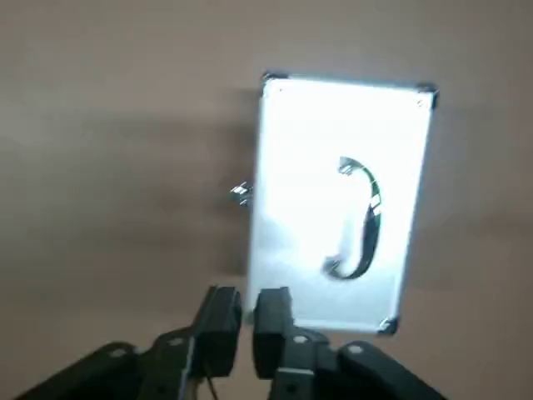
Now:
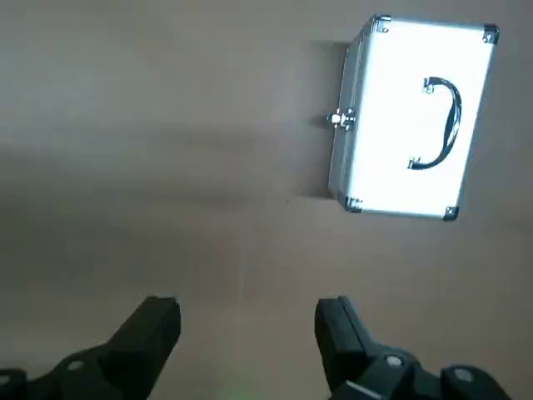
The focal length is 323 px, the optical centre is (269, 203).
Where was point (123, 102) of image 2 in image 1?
out of view
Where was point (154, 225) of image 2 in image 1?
[32, 313]
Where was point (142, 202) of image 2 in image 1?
[17, 286]
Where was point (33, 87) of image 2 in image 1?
out of view
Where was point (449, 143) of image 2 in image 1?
[373, 242]
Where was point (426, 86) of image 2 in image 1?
[342, 167]
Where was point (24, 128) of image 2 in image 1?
out of view
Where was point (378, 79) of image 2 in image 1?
[279, 155]
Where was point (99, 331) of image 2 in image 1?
out of view
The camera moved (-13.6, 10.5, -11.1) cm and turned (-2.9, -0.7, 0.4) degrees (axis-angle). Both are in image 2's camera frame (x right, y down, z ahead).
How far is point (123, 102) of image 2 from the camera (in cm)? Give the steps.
Same point in image 1: out of view, so can't triangulate
Estimated depth ≈ 56.1 cm
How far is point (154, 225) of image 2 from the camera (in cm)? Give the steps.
Same point in image 1: (32, 313)
Lens distortion: small
Without the rotation = (32, 313) rotated by (2.9, 0.7, -0.4) degrees = (42, 296)
Disparity in x = 42 − 154 = -112 px
Pixels from centre = 42 − 269 = -227 px
Depth = (focal length × move right − pixels from centre × move ahead) / disparity = (323 × (-13.6) − (-227) × (-11.1)) / (-112) = (-4392.8 − 2519.7) / (-112) = -6912.5 / (-112) = 61.7 cm
